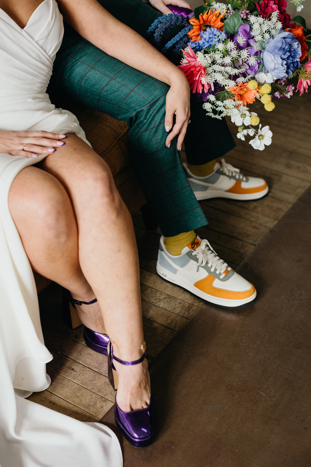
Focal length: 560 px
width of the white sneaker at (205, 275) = 0.115 m
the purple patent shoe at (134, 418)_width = 0.085 m
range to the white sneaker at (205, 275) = 1.417 m
